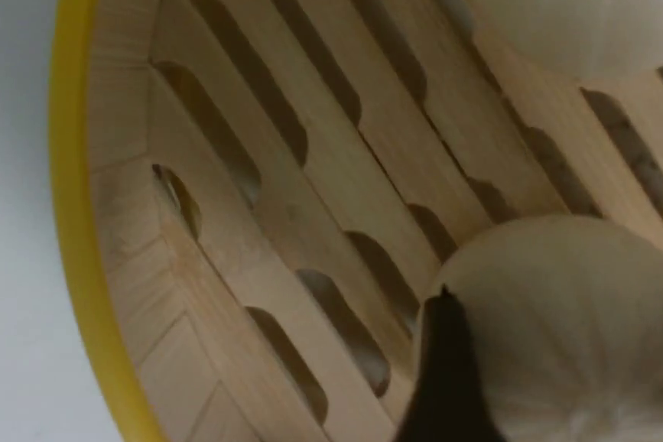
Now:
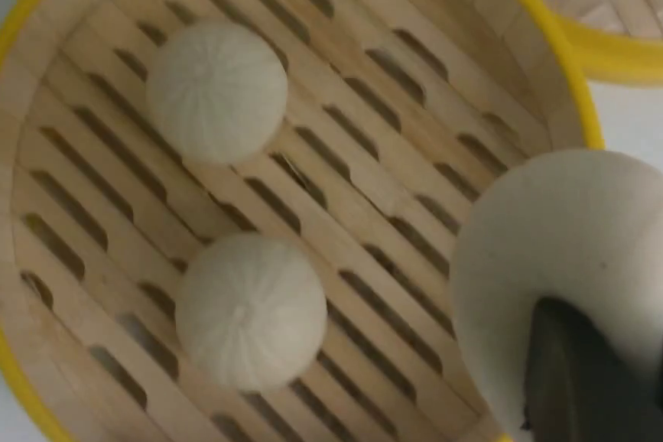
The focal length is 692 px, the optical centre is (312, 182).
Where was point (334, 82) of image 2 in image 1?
out of view
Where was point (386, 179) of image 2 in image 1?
out of view
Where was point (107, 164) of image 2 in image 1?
[329, 6]
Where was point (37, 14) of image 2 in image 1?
out of view
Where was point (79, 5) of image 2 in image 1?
out of view
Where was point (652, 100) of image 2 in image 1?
out of view
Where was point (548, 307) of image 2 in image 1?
on the gripper
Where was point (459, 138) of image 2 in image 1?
out of view
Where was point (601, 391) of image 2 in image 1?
on the gripper
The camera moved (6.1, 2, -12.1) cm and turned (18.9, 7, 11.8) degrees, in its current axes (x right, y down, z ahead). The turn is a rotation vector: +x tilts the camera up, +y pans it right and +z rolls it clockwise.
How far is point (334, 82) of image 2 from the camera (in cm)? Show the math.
Same point in image 1: out of view, so can't triangulate
Depth ≈ 27.1 cm
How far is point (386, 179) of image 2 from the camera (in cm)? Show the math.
Same point in image 1: out of view, so can't triangulate
Depth ≈ 26.3 cm
